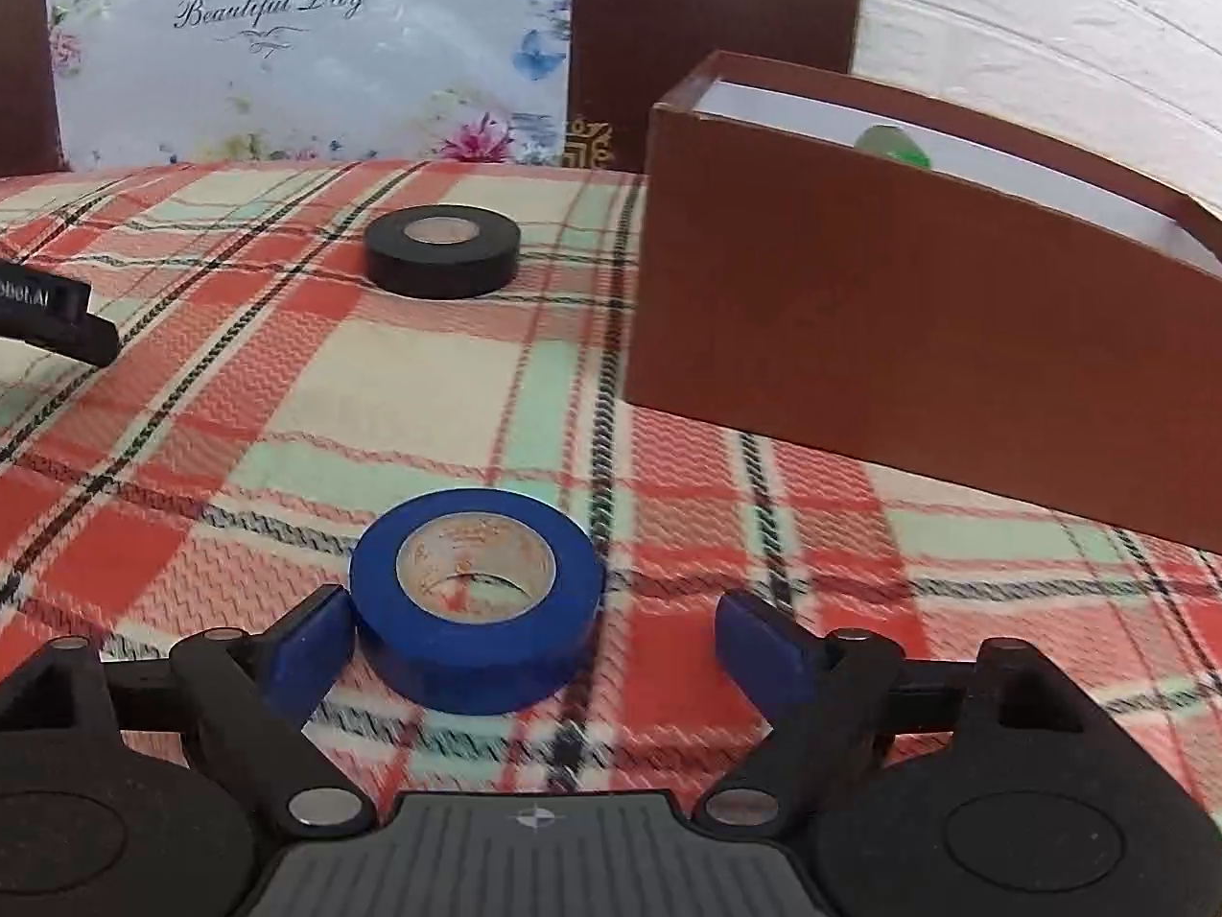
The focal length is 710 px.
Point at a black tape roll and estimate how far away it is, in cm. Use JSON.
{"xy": [439, 250], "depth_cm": 31.5}
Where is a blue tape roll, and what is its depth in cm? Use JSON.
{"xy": [474, 595], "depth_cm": 14.5}
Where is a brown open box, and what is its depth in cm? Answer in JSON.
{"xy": [914, 328], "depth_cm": 19.8}
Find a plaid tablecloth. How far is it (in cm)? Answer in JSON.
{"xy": [167, 423], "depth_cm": 21.9}
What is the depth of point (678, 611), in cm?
17.0
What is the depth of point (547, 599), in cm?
13.2
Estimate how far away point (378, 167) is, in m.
0.466
